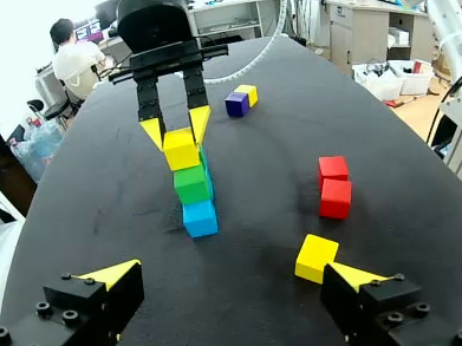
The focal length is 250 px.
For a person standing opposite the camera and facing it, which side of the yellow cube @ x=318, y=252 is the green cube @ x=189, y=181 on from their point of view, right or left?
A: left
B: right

B: right

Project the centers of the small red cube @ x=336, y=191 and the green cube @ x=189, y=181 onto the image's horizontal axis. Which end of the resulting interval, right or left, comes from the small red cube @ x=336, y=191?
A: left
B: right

B: right

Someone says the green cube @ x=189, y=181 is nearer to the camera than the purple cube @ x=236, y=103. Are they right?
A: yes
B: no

A: yes

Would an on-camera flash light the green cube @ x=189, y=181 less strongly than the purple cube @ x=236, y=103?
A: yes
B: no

B: no

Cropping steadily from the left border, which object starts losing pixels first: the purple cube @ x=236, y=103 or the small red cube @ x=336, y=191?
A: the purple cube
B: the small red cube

A: the purple cube

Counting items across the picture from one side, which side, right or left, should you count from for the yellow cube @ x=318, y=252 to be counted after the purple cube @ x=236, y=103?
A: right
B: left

B: left

